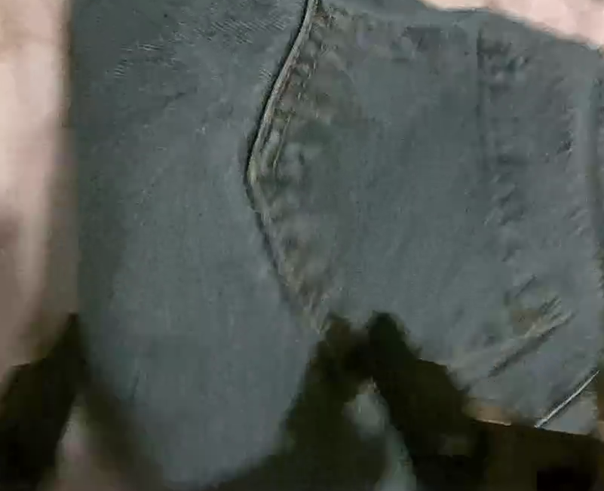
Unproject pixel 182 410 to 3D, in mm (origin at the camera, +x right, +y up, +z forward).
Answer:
(-29, -43, 111)

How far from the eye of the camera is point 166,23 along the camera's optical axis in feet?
0.426

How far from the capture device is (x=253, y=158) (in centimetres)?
13.0

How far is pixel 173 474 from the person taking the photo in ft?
0.352

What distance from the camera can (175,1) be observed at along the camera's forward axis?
13.2cm

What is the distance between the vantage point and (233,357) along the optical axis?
0.118 meters

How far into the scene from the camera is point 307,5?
14.9 centimetres

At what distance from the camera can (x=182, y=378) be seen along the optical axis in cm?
11.2

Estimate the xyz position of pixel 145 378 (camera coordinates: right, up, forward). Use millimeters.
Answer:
(-38, -34, 108)

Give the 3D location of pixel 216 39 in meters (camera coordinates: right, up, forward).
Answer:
(-0.026, 0.065, 0.133)

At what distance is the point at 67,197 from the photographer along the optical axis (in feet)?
0.410

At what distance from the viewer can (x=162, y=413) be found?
0.108 metres
